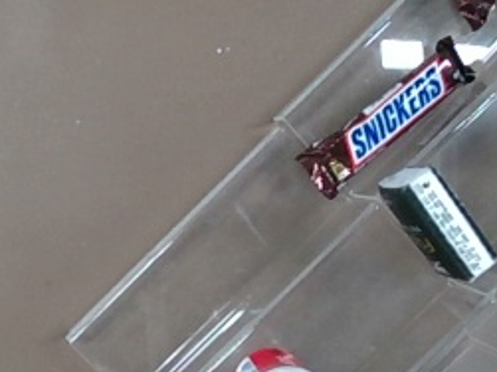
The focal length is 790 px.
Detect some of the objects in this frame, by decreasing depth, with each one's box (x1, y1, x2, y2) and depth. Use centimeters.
brown chocolate bar: [297, 38, 475, 198]; 51.6 cm
small black box: [378, 166, 497, 281]; 45.5 cm

